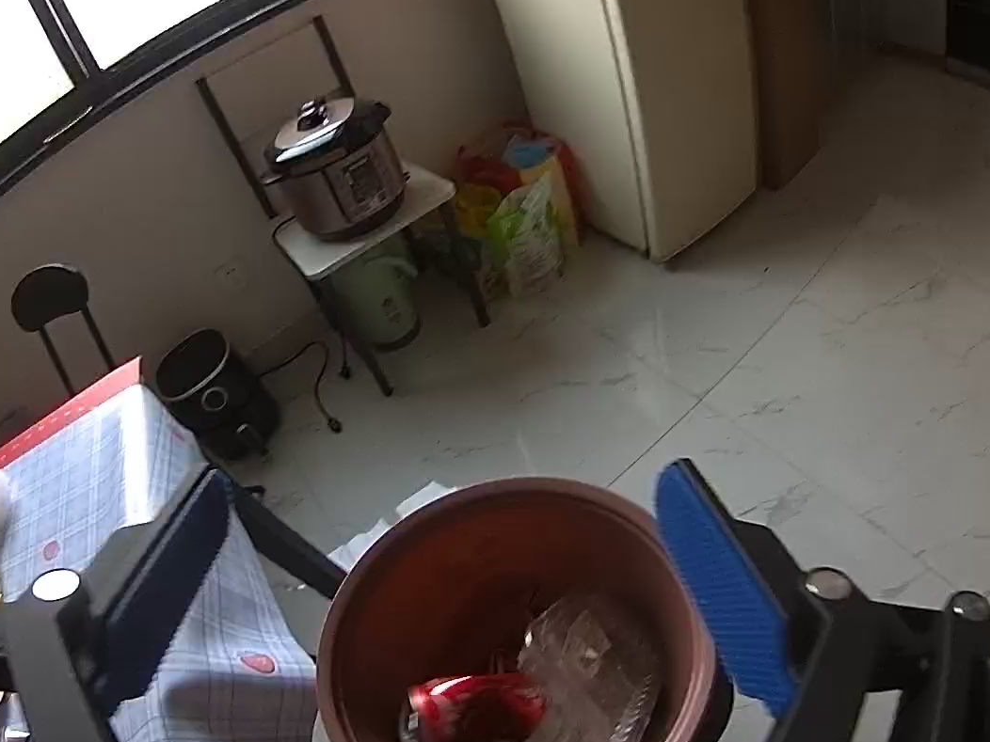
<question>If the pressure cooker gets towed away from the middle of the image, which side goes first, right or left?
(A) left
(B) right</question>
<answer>A</answer>
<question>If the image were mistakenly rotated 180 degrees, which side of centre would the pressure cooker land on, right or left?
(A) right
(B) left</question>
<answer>A</answer>
